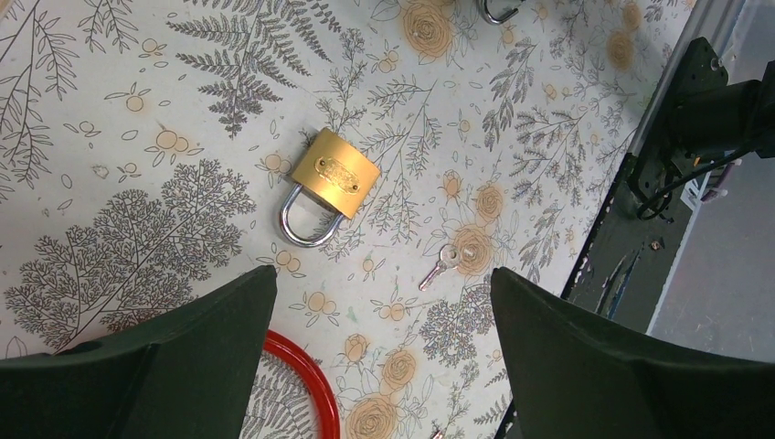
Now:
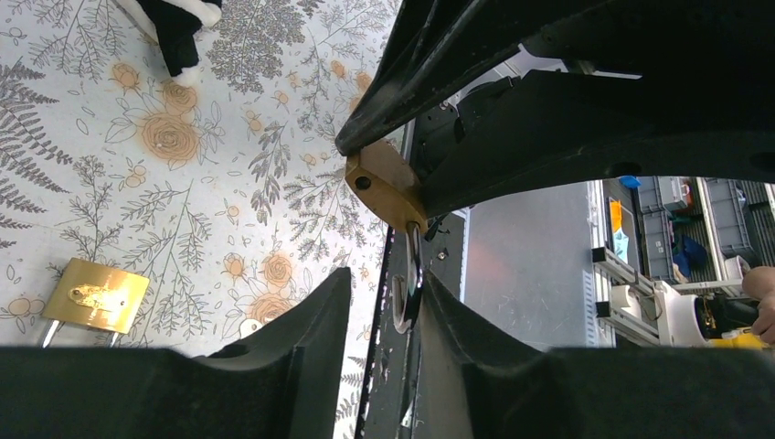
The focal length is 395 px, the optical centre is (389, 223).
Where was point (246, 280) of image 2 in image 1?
[458, 203]
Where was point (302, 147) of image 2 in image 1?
[547, 75]
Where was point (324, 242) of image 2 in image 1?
[540, 189]
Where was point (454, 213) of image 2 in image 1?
[683, 200]
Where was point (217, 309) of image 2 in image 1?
[425, 224]
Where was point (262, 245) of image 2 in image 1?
[482, 172]
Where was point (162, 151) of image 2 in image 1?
[416, 41]
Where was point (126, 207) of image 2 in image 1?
[373, 91]
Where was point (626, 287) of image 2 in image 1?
out of view
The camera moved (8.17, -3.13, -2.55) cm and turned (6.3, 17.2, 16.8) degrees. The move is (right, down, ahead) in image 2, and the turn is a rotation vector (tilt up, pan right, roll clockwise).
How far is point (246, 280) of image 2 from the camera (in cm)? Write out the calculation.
Same point in image 1: (458, 203)
Lens distortion: small
With the camera's turn undone = (458, 203) rotated by (-6.3, -17.2, -16.8) degrees = (338, 245)
Disparity in x = 338 − 246 = 92 px
Pixels from centre = 338 − 389 = -51 px
Depth = (focal length × move right − pixels from centre × move ahead) ÷ disparity = (395 × 8.17 − (-51) × (-2.55)) ÷ 92 = (3227.15 − 130.05) ÷ 92 = 3097.1 ÷ 92 = 33.7 cm
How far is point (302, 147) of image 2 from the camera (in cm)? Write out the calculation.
Same point in image 1: (547, 75)
Lens distortion: small
With the camera's turn undone = (547, 75) rotated by (-6.3, -17.2, -16.8) degrees = (381, 110)
Disparity in x = 381 − 302 = 79 px
Pixels from centre = 381 − 389 = -8 px
Depth = (focal length × move right − pixels from centre × move ahead) ÷ disparity = (395 × 8.17 − (-8) × (-2.55)) ÷ 79 = (3227.15 − 20.4) ÷ 79 = 3206.75 ÷ 79 = 40.6 cm
